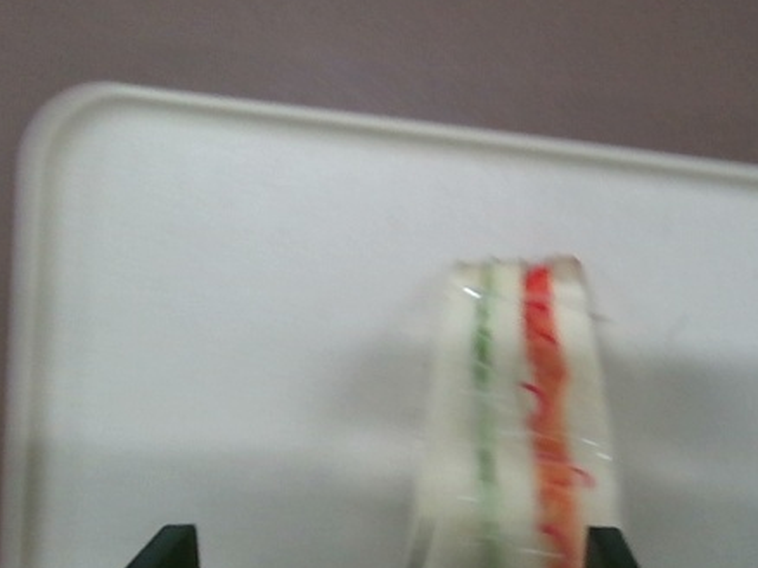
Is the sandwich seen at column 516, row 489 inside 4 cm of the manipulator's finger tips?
no
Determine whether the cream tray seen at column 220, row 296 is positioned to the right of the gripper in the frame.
no
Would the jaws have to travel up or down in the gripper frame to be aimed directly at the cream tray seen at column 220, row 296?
It's up in the gripper's frame.
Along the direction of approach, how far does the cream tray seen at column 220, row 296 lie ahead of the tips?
I'd say 3.9 in.
